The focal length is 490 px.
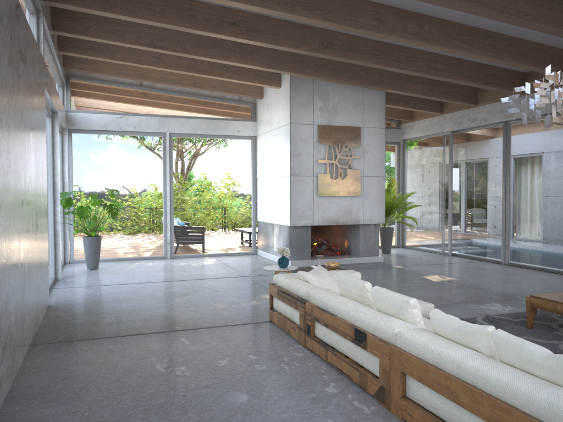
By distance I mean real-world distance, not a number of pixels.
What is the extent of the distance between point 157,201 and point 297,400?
25.5 ft

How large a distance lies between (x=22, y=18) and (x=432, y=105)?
8.52m

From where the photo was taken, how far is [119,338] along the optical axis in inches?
183

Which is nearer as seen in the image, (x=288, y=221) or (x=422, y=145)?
(x=288, y=221)

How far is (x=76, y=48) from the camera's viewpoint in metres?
8.18

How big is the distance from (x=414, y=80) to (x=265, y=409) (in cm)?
766

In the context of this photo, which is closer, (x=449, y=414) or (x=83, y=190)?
(x=449, y=414)

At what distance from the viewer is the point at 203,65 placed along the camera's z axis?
8933 mm

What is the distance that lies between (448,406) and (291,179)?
266 inches

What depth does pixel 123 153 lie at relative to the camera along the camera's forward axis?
10091mm

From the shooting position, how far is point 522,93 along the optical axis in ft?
28.4

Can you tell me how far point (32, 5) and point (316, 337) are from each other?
15.6ft

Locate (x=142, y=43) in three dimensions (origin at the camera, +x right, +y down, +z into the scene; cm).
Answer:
(-214, -258, 751)

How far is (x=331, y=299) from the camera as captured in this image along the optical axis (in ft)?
12.9

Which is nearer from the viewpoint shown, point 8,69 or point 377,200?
point 8,69

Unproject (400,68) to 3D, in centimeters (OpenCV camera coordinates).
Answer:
(189, -226, 776)

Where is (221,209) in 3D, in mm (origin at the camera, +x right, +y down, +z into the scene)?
(-1338, -31, 10840)

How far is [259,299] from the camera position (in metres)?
6.36

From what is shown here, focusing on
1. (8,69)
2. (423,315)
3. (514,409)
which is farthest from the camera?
(423,315)

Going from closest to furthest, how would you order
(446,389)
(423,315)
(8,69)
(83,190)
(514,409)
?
(514,409) < (446,389) < (8,69) < (423,315) < (83,190)

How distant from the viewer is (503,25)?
6680mm

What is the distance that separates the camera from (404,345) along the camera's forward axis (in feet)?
9.65

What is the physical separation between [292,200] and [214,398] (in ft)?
19.9
